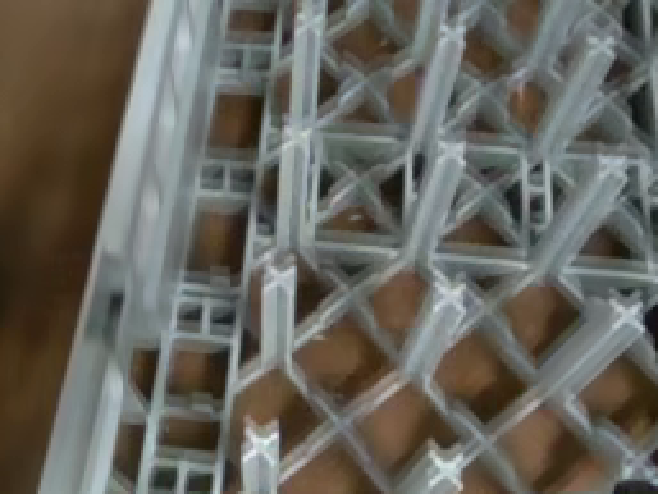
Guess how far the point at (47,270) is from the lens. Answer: 36.6cm, roughly.
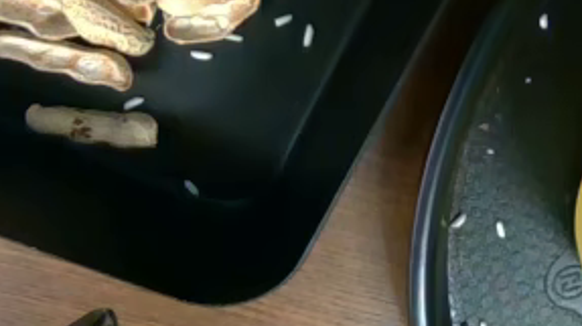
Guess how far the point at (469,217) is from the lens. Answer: 22.1cm, roughly.
